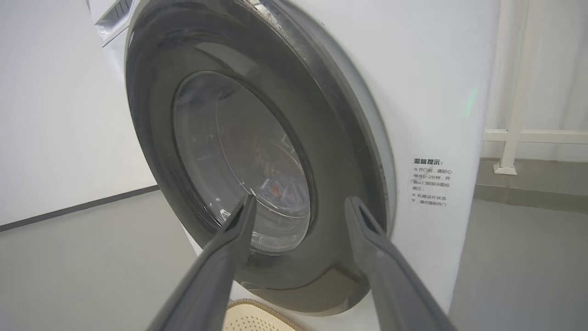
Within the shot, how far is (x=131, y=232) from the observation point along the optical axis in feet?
3.474

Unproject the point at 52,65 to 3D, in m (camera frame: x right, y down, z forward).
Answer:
(-1.273, -0.523, 1.097)

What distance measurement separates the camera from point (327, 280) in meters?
0.259

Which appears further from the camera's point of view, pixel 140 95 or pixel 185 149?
pixel 185 149

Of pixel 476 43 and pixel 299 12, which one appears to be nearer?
pixel 476 43

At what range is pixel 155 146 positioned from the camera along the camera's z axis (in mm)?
405

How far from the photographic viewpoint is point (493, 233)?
678mm

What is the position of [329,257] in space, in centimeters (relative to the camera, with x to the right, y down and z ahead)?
(3.8, 10.1, 24.5)

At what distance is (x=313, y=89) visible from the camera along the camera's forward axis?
17.4cm

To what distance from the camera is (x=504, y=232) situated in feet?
2.214

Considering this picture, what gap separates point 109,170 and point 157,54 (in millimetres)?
1434

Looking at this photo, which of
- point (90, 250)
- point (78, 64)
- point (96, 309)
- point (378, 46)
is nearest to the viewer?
point (378, 46)

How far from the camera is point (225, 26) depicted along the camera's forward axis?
0.195m

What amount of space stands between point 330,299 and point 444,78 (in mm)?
255

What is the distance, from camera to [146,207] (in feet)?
4.150

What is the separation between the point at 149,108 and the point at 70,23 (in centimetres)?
130.7

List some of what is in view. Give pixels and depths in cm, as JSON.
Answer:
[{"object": "printed notice", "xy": [429, 182], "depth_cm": 19.4}]

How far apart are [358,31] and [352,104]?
0.196 ft
